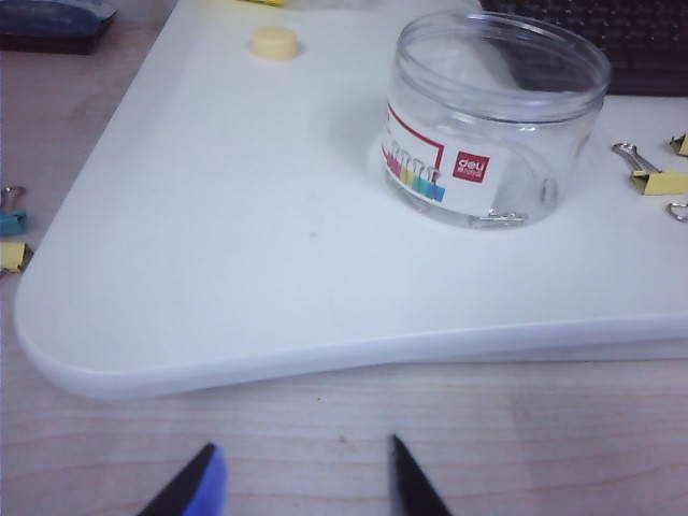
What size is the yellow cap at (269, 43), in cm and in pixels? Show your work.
True size ≈ 3.3 cm
Opposite edges: (251, 43), (297, 43)
Size in pixels = 297 - 251 = 46 px
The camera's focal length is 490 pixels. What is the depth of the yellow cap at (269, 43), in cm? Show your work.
Distance from the camera = focal length · true size / size in pixels = 490 · 3.3 / 46 = 35.2 cm
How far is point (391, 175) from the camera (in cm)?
24.9
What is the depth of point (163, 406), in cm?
22.3
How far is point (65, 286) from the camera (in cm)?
19.6
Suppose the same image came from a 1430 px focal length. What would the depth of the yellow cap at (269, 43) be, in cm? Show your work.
Distance from the camera = focal length · true size / size in pixels = 1430 · 3.3 / 46 = 102.6 cm
